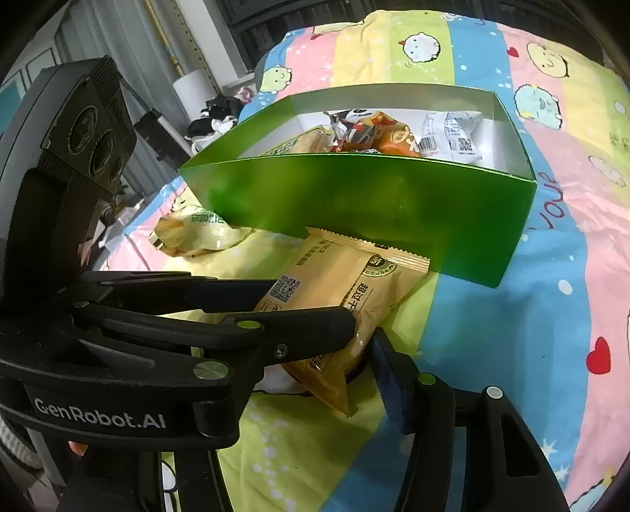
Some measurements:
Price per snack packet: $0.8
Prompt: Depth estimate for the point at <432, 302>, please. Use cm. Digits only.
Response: 12

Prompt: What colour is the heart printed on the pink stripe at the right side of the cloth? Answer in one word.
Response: Red

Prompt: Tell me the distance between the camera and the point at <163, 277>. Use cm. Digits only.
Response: 12

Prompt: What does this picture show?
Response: A black gripper is holding a wrapped snack packet in front of an open box of packets on a colourful striped cloth with cartoon designs.

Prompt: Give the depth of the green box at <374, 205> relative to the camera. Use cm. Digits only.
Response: 12

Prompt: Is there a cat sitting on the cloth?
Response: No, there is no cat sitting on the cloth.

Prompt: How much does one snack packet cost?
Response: $0.8

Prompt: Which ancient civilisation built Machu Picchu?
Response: The Inca

